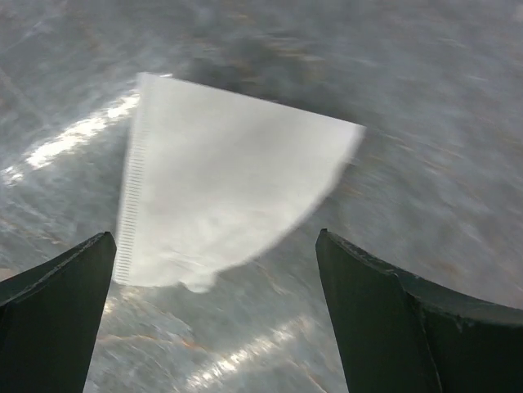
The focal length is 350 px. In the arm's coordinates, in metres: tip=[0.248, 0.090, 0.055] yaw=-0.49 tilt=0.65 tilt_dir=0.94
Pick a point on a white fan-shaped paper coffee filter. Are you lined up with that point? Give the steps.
White fan-shaped paper coffee filter: pixel (228, 188)
Where the gripper would land if it went straight down: (207, 210)
Offset right in the image ≈ 0.013 m
Offset up in the image ≈ 0.012 m
Image right, in the arm's axes = (cos(yaw), sin(yaw)) = (cos(-0.49), sin(-0.49)) = (0.882, -0.471)
Image up, in the arm's axes = (-sin(yaw), cos(yaw)) = (0.471, 0.882)
Move = offset right × image right + offset up × image up = 0.013 × (0.882, -0.471) + 0.012 × (0.471, 0.882) = (0.017, 0.004) m
Target = tip + move = (0.248, 0.090) + (0.017, 0.004) = (0.265, 0.094) m
Distance to move = √(0.017² + 0.004²) = 0.017 m
Lined up (within 0.02 m)? 0.017 < 0.02, so yes
